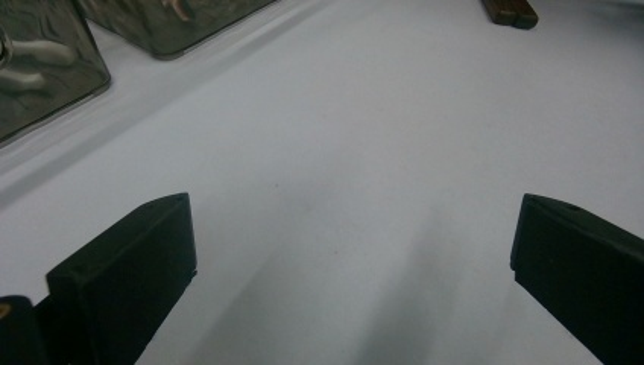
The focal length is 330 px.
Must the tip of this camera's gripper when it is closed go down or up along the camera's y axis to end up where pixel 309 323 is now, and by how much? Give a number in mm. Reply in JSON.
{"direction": "down", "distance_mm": 41}

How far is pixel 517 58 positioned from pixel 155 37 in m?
0.24

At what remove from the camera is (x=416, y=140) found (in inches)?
6.81

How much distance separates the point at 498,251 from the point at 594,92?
0.16m

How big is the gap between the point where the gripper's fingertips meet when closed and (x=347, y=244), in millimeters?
26

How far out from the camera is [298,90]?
0.19 m

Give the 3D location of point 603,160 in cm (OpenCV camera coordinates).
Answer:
(15.5, -1.2, 18.0)

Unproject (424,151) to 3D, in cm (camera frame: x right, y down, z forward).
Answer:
(5.2, -1.6, 16.9)

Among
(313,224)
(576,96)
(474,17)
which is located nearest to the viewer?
(313,224)

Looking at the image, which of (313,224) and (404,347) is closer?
(404,347)

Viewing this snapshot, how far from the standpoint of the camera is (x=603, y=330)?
0.206ft

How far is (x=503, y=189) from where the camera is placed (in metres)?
0.16

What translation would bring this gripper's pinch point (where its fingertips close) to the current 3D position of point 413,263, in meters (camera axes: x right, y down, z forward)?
(0.027, 0.025, 0.017)

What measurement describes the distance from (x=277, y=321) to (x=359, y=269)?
0.04 meters

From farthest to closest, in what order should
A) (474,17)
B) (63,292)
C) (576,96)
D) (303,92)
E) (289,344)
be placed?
(474,17) → (576,96) → (303,92) → (289,344) → (63,292)

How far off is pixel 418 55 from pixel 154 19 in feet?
0.53

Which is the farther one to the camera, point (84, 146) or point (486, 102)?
point (486, 102)

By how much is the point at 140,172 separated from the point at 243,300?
74 mm

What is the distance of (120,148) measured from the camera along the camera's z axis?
14.9cm

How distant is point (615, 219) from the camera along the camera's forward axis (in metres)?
0.15

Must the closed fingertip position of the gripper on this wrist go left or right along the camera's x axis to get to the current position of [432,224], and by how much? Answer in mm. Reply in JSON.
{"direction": "right", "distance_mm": 38}

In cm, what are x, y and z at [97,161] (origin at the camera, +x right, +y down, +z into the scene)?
(-9.8, -0.9, 14.4)

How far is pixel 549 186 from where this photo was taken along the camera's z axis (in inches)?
6.44

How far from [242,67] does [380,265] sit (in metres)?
0.14

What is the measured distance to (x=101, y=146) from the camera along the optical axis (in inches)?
5.86

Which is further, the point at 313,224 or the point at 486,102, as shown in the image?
the point at 486,102

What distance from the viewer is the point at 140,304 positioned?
0.06m
